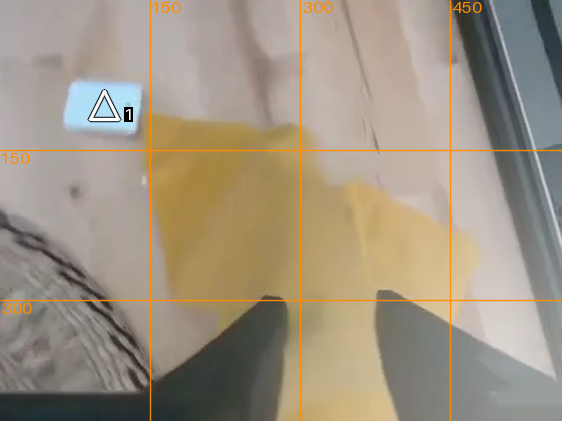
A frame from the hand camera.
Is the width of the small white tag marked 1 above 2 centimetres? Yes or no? Yes.
